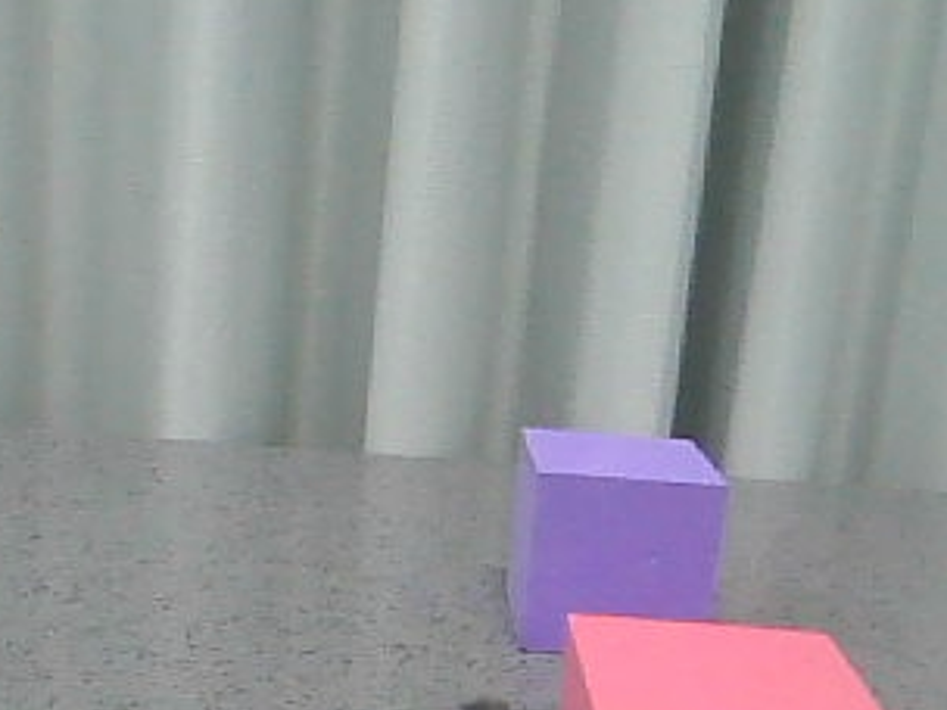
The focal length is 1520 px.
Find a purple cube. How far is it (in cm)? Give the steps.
Pixel: (621, 515)
Endpoints: (516, 537), (717, 554)
Apparent span = √((717 - 516)² + (554 - 537)²) = 202 px
Physical span ≈ 6.4 cm
Distance = focal length · physical span / apparent span = 1520 · 6.4 / 202 = 48.2 cm
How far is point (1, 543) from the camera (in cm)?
55.0
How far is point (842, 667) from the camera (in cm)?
32.6
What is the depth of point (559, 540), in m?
0.48
